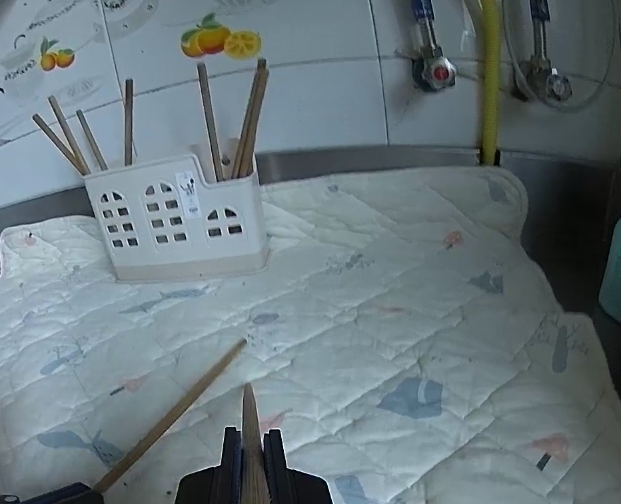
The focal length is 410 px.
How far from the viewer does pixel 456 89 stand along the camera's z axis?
1.450ft

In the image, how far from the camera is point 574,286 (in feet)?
1.27

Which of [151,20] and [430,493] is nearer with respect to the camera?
[430,493]

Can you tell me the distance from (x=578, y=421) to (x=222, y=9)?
53.4 centimetres

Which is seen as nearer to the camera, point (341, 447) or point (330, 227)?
point (341, 447)

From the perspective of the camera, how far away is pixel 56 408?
0.874 feet

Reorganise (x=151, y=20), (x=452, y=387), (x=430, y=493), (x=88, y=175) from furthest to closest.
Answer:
(x=151, y=20) → (x=88, y=175) → (x=452, y=387) → (x=430, y=493)

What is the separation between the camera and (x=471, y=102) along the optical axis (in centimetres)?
44.5

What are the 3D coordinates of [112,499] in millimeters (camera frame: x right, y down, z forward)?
(-116, 145, 191)

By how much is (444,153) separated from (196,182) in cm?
28.0

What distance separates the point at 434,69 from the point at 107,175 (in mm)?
357

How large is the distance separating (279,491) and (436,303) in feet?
1.02

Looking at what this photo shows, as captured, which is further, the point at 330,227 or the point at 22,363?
the point at 330,227

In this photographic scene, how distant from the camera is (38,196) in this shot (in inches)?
21.87

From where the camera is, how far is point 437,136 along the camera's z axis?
470 mm

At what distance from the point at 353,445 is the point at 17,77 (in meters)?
0.67

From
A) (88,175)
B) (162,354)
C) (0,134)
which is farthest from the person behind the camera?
(0,134)

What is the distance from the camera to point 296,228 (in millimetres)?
505

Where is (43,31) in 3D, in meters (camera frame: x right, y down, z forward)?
(-0.360, -0.353, 0.447)

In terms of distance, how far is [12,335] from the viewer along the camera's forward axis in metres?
0.38

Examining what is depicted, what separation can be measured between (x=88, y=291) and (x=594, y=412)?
0.53 metres

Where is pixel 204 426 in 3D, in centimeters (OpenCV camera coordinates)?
(-6.9, 11.5, 24.7)

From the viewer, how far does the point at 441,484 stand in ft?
0.63
